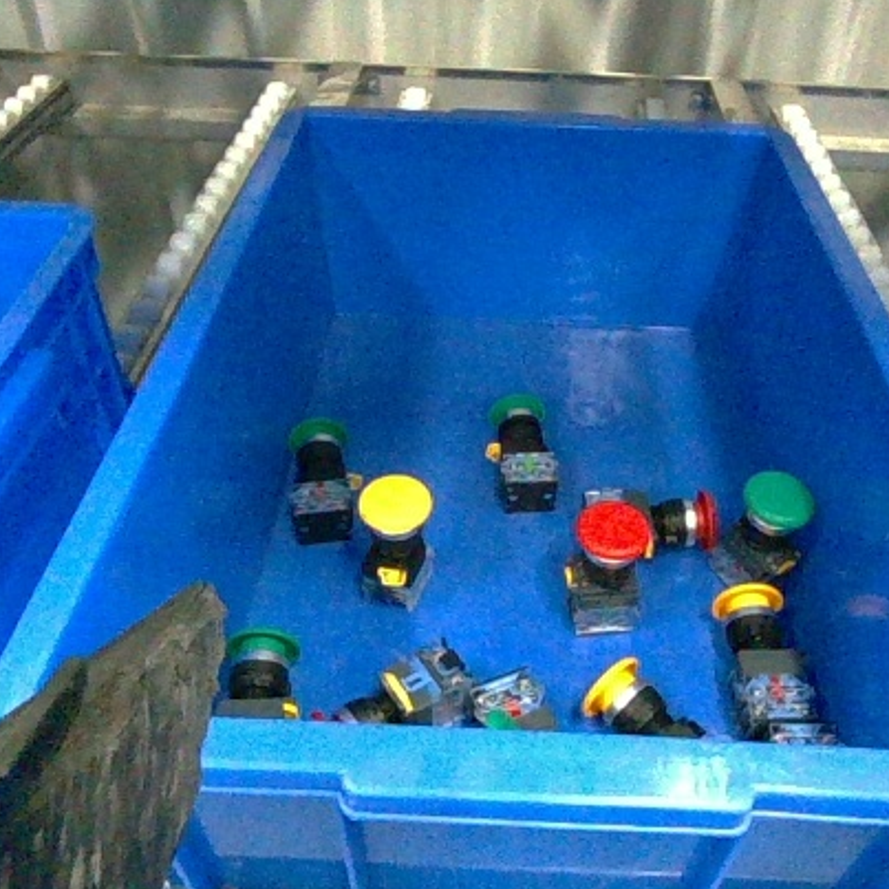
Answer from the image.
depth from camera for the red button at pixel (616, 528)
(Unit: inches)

About 18.4 inches.

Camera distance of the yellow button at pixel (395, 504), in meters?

Roughly 0.474 meters.

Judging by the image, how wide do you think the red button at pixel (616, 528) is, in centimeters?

Around 4.1 centimeters, I'd say.

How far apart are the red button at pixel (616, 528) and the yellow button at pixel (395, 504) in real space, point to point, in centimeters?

About 11.8 centimeters, straight-line.

